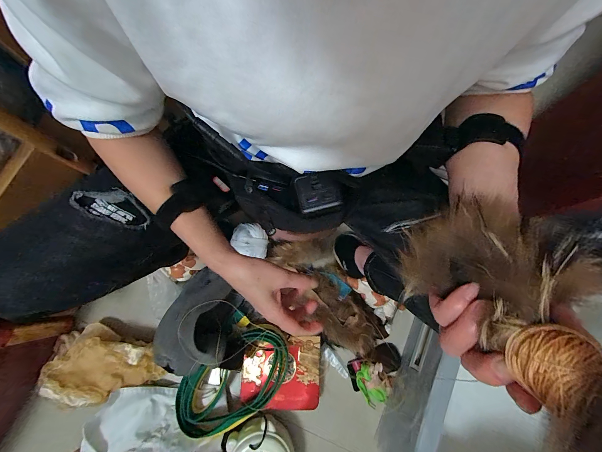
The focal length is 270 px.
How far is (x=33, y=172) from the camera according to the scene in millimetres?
408

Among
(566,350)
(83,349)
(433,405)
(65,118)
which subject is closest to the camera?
(566,350)

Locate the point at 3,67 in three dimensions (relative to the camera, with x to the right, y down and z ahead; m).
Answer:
(-0.397, -0.211, 0.355)

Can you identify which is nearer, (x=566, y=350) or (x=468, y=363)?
(x=566, y=350)

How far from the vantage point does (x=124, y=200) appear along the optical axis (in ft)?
1.061

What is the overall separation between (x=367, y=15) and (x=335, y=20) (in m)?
0.019

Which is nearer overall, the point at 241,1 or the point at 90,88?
the point at 241,1

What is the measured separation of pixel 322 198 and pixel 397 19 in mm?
176

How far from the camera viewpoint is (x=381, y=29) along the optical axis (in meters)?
0.163

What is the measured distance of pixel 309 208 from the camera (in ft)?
1.014

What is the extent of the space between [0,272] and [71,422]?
0.645m

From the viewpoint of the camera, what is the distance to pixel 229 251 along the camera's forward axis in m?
0.298

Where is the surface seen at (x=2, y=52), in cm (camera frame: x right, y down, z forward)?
(-39.4, -22.9, 35.1)

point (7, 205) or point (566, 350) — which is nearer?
point (566, 350)

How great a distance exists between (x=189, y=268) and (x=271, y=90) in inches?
20.58

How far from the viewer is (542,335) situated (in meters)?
0.128

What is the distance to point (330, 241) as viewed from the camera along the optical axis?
64.4 cm

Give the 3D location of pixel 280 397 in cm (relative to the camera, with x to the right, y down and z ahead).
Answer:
(-4.4, 37.1, 57.6)

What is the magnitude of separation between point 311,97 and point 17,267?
1.171ft

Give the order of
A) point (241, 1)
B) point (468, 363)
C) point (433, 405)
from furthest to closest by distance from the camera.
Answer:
point (433, 405) > point (468, 363) > point (241, 1)

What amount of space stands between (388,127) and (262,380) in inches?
22.41

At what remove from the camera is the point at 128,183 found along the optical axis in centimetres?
29.6

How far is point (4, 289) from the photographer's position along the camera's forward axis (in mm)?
281
